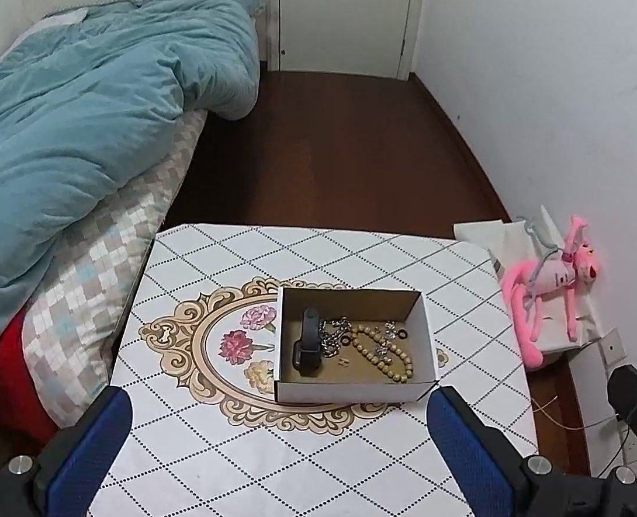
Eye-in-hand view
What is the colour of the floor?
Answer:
Dark reddish brown
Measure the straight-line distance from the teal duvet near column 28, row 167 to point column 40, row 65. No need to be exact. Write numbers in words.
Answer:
seventy-six centimetres
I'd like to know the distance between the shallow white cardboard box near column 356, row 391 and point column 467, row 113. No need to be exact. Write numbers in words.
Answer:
one hundred fifty-nine centimetres
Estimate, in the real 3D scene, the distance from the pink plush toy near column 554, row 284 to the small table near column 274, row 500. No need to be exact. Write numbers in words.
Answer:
eighty-seven centimetres
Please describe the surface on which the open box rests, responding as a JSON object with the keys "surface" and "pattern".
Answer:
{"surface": "table with a white covering", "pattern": "dotted diamond lattice with an ornate floral medallion"}
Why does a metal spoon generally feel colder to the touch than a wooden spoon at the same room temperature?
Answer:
Metal conducts heat away from the skin more rapidly than wood does.
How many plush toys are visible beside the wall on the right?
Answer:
One plush toy
